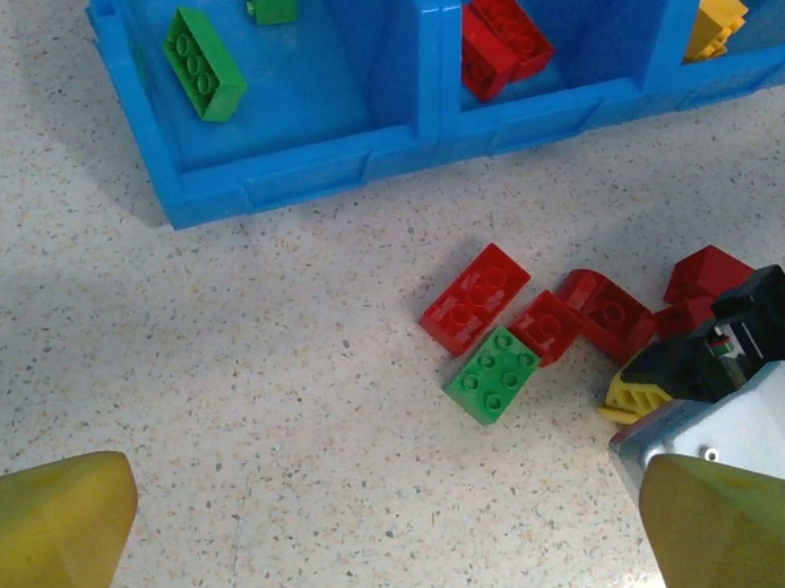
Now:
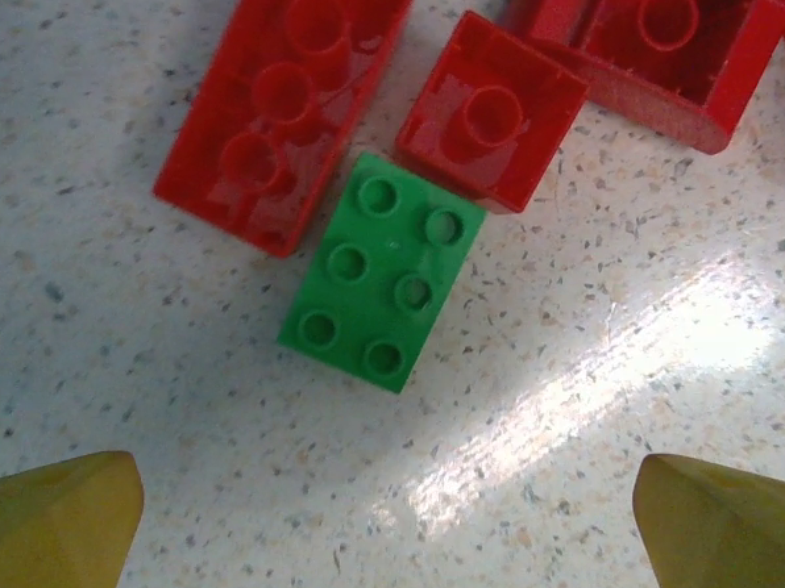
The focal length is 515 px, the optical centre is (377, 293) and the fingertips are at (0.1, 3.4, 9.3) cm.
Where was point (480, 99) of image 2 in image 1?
[545, 319]
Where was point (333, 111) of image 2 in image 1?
[490, 307]
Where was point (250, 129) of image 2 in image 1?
[461, 304]
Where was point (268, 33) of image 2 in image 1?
[477, 275]
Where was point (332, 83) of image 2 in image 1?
[492, 298]
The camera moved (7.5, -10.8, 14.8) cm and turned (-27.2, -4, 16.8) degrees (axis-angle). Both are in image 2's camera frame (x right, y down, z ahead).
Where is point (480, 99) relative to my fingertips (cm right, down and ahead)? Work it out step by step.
Match in image 1: (545, 319)
Lens distortion: small
With the camera's turn undone = (545, 319) rotated by (27.2, 4, -16.8) degrees = (570, -6)
Disparity in y = -6 - 99 = -105 px
Pixels from centre = -6 - 293 = -299 px
Depth = (focal length * move down - pixels from centre * move ahead) / disparity = (515 * (-10.8) - (-299) * 14.8) / (-105) = (-5562 - (-4425.2)) / (-105) = -1136.8 / (-105) = 10.8 cm
Right of the camera = (x - centre x) * depth / focal length = (480 - 377) * 10.8 / 515 = 2.2 cm
Down from the camera = (y - centre y) * depth / focal length = (99 - 293) * 10.8 / 515 = -4.1 cm
From the fingertips = (right, down, depth) - fingertips = (2.2, -4.1, 10.8) - (0.1, 3.4, 9.3) = (2.1, -7.5, 1.5) cm
Is that point where the fingertips would close? no
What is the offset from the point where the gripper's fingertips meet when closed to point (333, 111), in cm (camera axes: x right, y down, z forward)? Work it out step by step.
Match in image 1: (490, 307)
Lens distortion: small
With the camera's turn undone = (490, 307) rotated by (27.2, 4, -16.8) degrees = (505, 0)
Disparity in x = 505 - 333 = 172 px
Pixels from centre = 505 - 377 = 128 px
Depth = (focal length * move right - pixels from centre * move ahead) / disparity = (515 * 7.5 - 128 * 14.8) / 172 = (3862.5 - 1894.4) / 172 = 1968.1 / 172 = 11.4 cm
Right of the camera = (x - centre x) * depth / focal length = (333 - 377) * 11.4 / 515 = -1.0 cm
Down from the camera = (y - centre y) * depth / focal length = (111 - 293) * 11.4 / 515 = -4.0 cm
From the fingertips = (right, down, depth) - fingertips = (-1.0, -4.0, 11.4) - (0.1, 3.4, 9.3) = (-1.1, -7.4, 2.1) cm
Is that point where the fingertips would close? no
